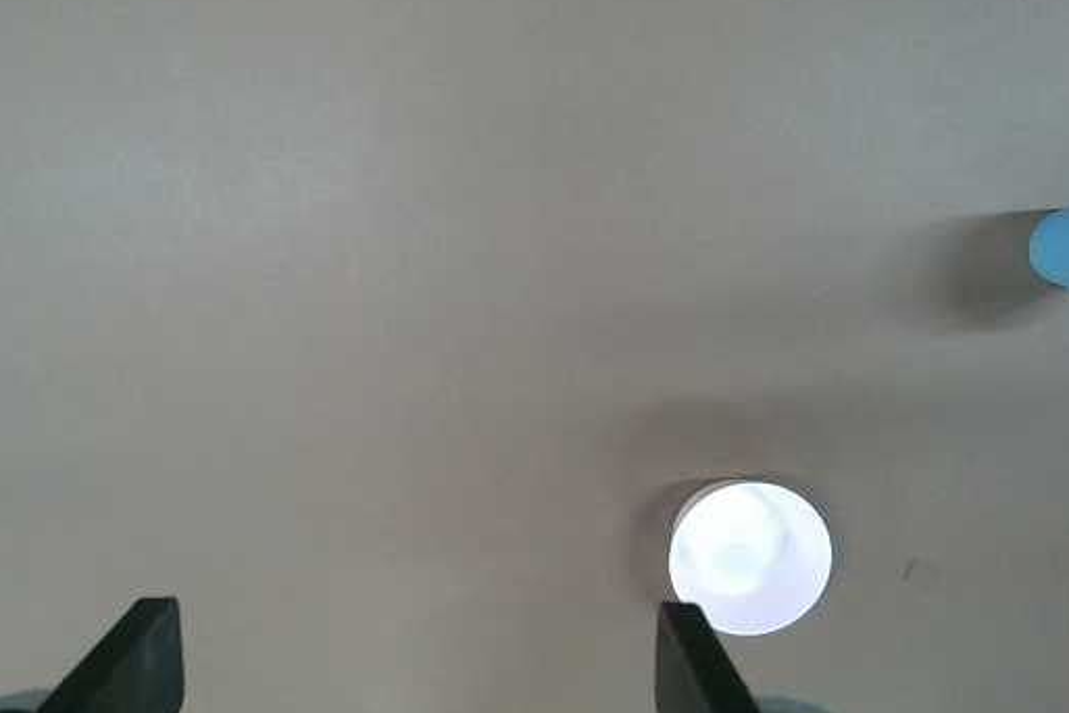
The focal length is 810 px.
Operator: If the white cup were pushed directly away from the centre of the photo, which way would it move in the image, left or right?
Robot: Right
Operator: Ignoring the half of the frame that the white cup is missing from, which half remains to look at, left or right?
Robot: Right
